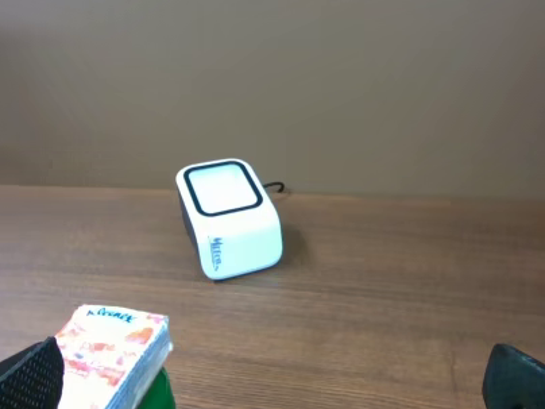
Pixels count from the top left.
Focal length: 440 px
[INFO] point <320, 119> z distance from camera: 0.590 m
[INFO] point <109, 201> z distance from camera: 0.646 m
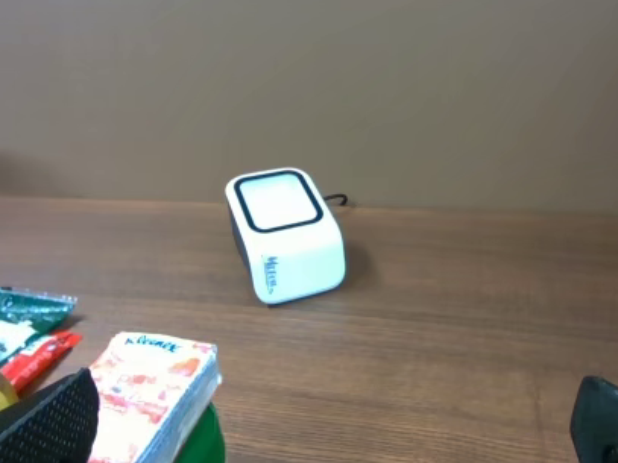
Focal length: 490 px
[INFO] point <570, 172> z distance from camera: 0.561 m
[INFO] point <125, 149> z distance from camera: 0.683 m
